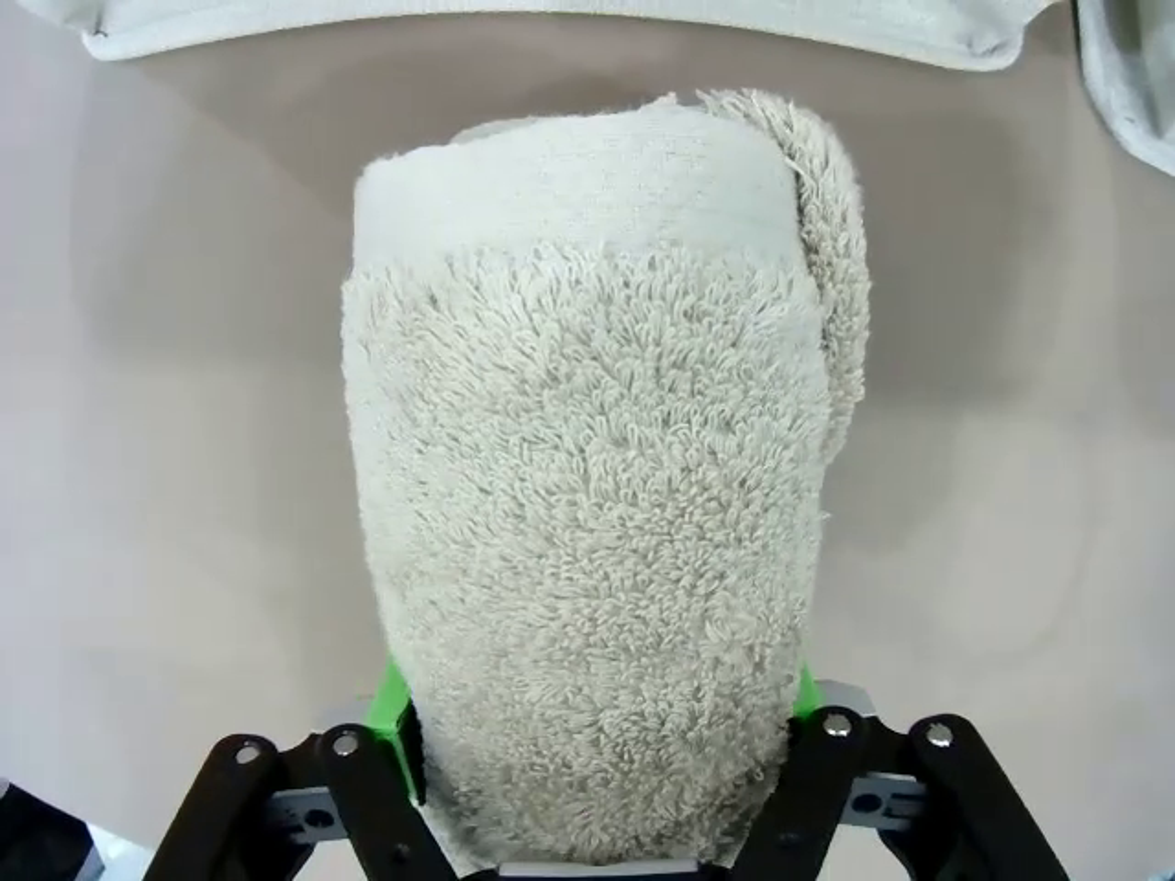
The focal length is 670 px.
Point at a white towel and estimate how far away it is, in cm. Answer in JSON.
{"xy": [606, 312], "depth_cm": 7.7}
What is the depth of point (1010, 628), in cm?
17.4
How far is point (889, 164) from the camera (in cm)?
14.8
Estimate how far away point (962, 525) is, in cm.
16.7
